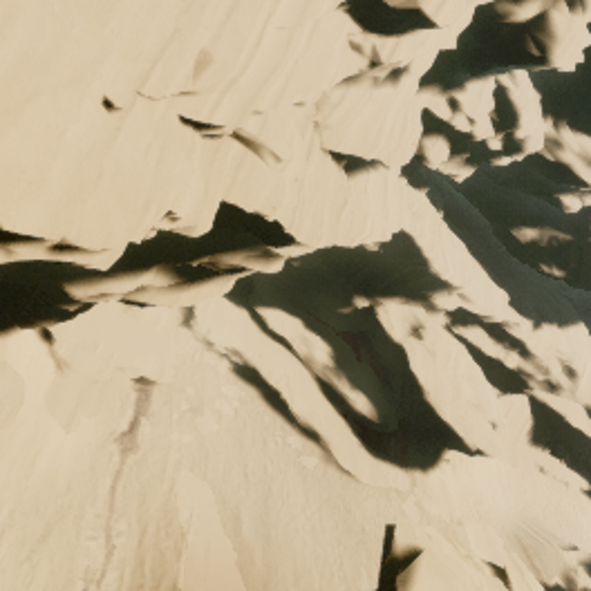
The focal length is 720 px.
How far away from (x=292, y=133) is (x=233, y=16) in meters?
4.52

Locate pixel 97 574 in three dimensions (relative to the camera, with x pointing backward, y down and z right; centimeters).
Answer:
(-2691, 948, -703)

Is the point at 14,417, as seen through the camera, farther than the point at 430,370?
No

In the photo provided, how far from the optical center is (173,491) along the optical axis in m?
30.8

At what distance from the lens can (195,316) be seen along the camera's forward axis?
3781 centimetres

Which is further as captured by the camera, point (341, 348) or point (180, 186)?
point (341, 348)

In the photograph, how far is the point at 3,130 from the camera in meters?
8.86

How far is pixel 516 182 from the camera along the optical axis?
4764 cm

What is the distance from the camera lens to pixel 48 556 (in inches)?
1034

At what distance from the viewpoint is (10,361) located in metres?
27.8

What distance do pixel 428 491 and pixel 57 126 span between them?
109 ft

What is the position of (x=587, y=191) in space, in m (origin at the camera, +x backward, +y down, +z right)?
(-47.39, -7.22, 19.20)

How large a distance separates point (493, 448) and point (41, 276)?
81.4 feet

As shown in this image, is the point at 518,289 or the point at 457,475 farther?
the point at 518,289

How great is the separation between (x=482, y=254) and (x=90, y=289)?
3607 cm

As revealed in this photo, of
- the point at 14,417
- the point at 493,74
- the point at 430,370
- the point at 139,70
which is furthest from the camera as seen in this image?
the point at 430,370

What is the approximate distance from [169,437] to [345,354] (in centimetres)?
1305

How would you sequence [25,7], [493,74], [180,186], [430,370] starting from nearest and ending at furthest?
[25,7], [180,186], [493,74], [430,370]

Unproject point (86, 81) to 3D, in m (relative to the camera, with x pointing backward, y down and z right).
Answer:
(-10.50, -3.32, -3.23)

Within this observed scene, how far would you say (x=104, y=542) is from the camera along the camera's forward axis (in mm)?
27713

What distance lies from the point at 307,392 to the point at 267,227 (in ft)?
67.3

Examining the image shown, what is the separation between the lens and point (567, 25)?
25.4 m

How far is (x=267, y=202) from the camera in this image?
53.8 feet
